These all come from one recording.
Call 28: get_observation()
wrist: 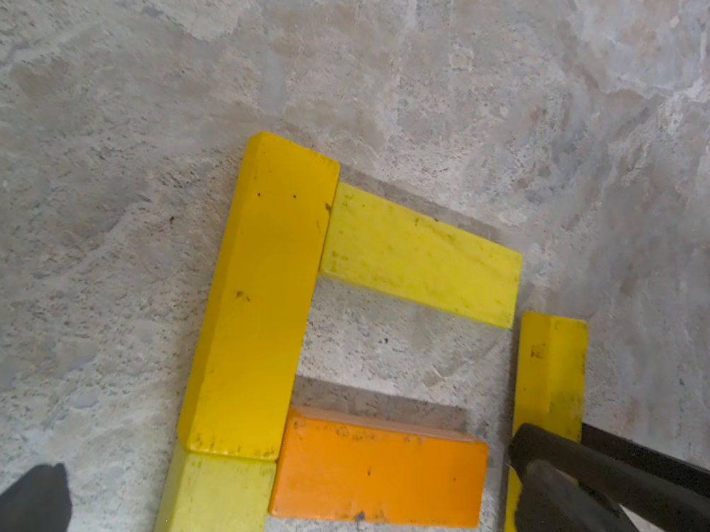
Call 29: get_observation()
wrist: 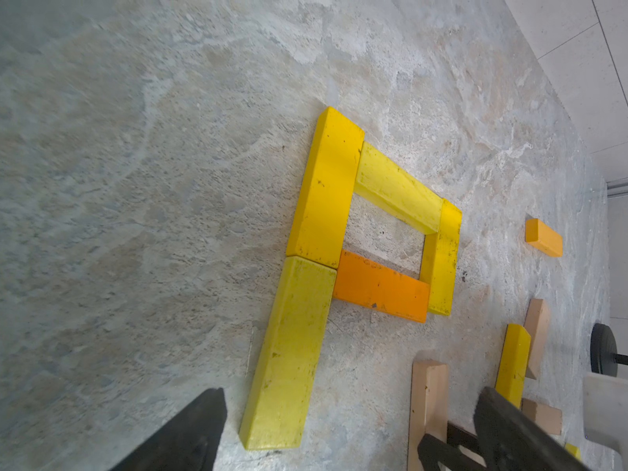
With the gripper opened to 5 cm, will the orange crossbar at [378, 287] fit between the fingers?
yes
